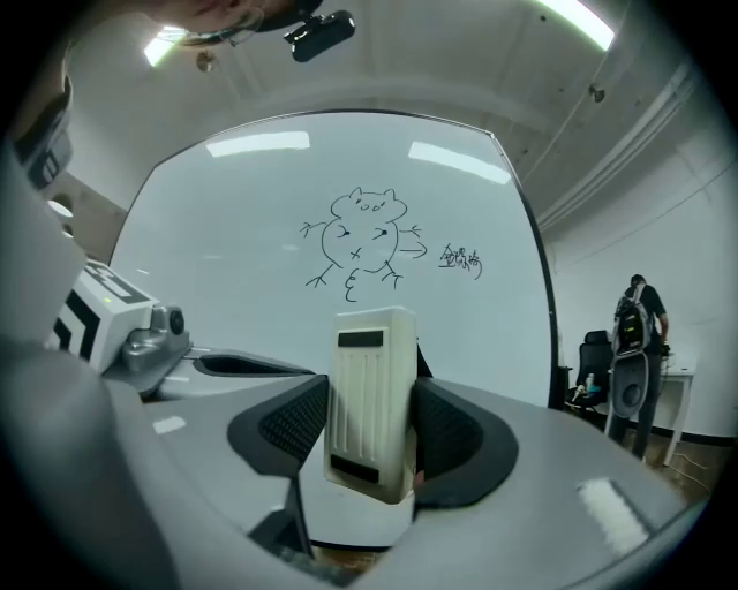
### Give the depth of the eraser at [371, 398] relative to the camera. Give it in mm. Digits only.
83

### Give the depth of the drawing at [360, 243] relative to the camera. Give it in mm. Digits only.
225

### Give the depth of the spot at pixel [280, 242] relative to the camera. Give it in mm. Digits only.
223

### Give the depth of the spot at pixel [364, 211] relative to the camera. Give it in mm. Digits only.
238

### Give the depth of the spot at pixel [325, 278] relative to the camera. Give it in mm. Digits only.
212

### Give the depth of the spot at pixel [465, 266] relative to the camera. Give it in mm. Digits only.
222

